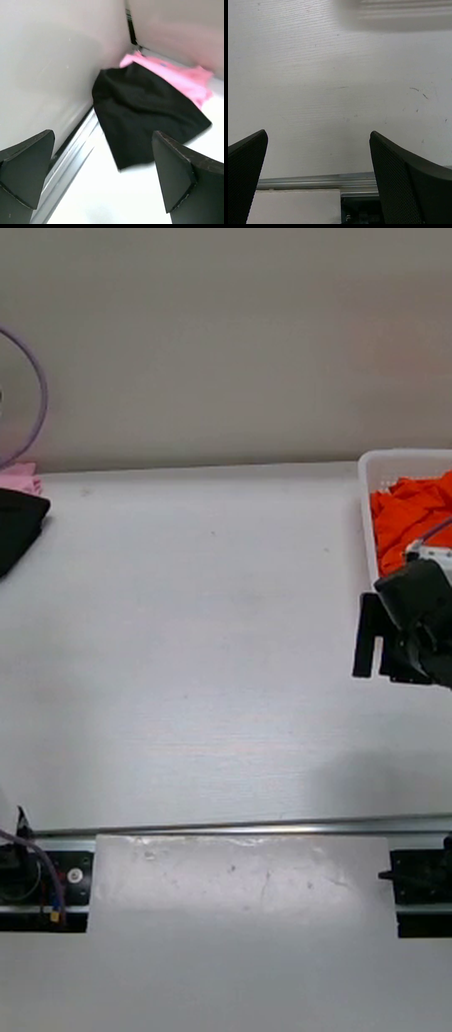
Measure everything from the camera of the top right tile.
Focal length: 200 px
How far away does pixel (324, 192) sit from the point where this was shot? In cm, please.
36.0 cm, roughly.

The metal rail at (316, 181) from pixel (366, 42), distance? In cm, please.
25.7 cm

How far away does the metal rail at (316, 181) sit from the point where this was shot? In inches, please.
14.3 in.

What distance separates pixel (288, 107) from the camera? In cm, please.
Its depth is about 32.5 cm.

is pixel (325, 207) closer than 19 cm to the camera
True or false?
False

